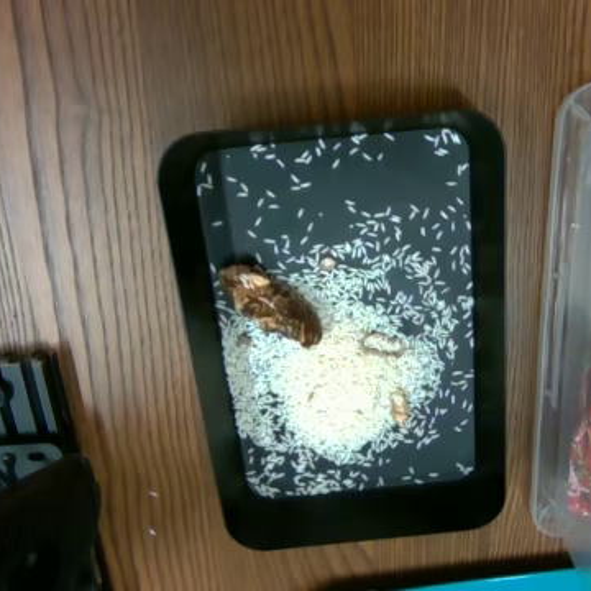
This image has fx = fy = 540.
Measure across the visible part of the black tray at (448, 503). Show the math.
Physical span: about 20.5 cm
Edges: (191, 345), (502, 318)
Span in the image = sqrt((502 - 191)^2 + (345 - 318)^2) = 312 px
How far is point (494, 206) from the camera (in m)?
0.33
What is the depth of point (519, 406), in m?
0.38
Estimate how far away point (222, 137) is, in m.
0.31
